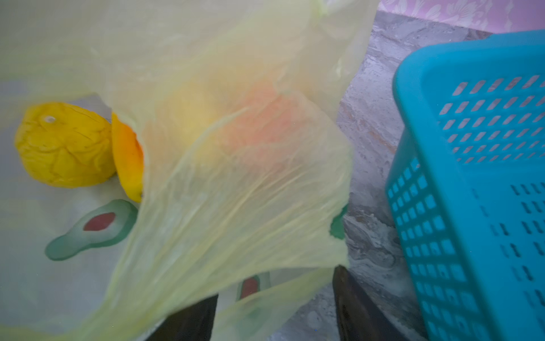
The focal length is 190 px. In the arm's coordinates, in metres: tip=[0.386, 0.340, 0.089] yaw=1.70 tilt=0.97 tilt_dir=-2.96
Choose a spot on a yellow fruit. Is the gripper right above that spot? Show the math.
Yellow fruit: at (63, 144)
Where the gripper would land: (277, 276)
Offset right in the picture ≈ -0.172 m
Offset up in the picture ≈ 0.090 m
Picture right, in the arm's axes = (cos(yaw), sin(yaw)) = (cos(1.70), sin(1.70)) = (-0.129, 0.992)
Picture up, in the arm's axes = (-sin(yaw), cos(yaw)) = (-0.992, -0.129)
Move = offset right × picture right + offset up × picture up = -0.172 × (-0.129, 0.992) + 0.090 × (-0.992, -0.129) = (-0.067, -0.182) m
New position = tip + move = (0.386, 0.340) + (-0.067, -0.182) = (0.319, 0.158) m
Distance to move = √((-0.067)² + (-0.182)²) = 0.194 m
Lined up (within 0.02 m)? 0.194 ≥ 0.02, so no
